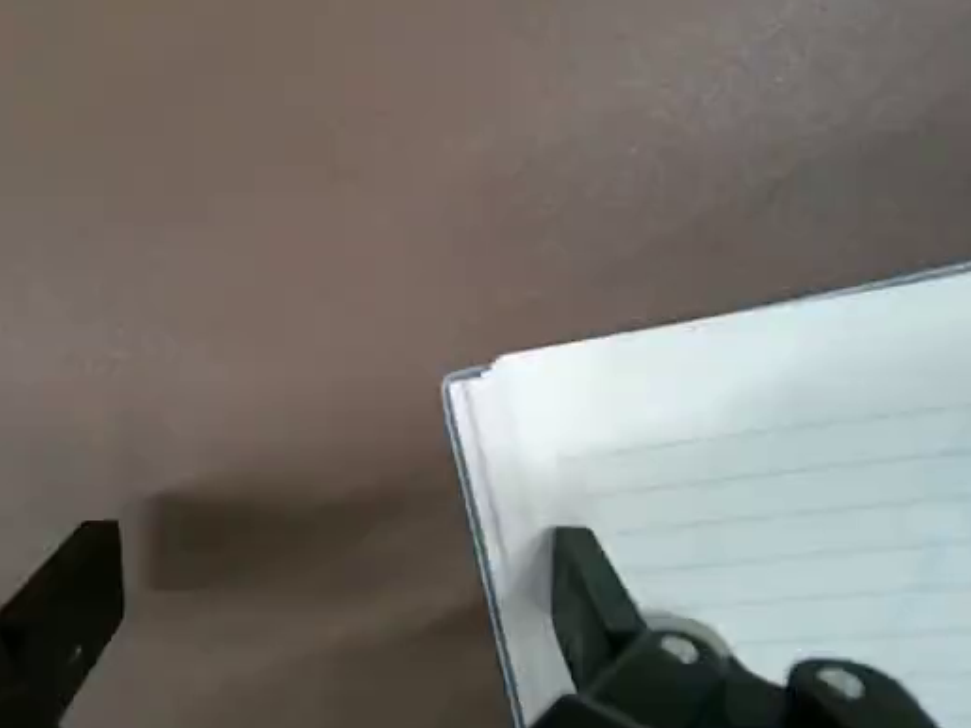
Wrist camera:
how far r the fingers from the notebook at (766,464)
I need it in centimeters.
8.6
